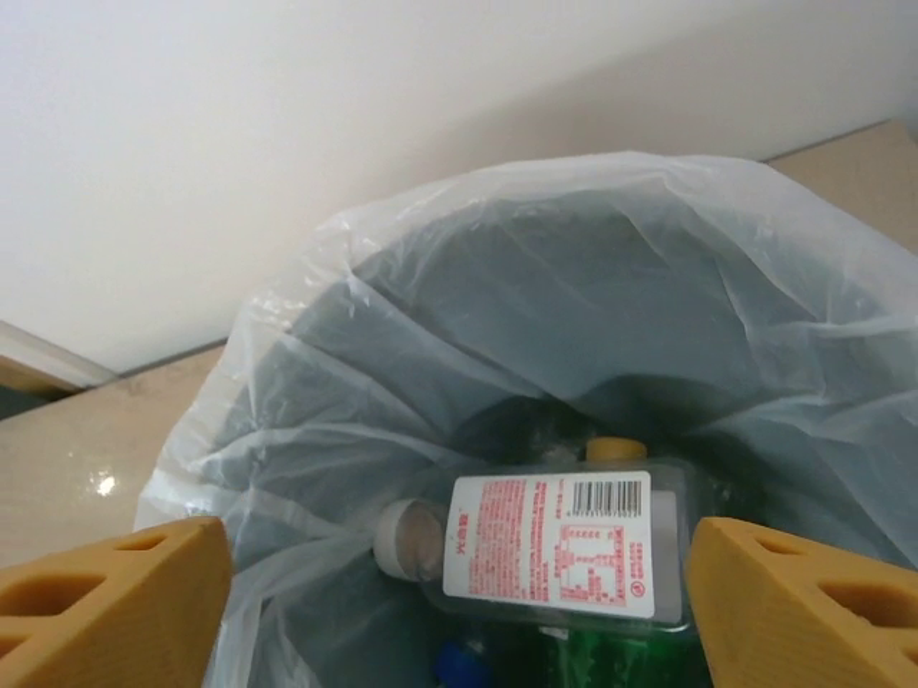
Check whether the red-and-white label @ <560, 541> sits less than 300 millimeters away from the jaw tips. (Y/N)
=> Y.
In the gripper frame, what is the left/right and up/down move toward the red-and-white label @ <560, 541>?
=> 40 millimeters right, then 100 millimeters down.
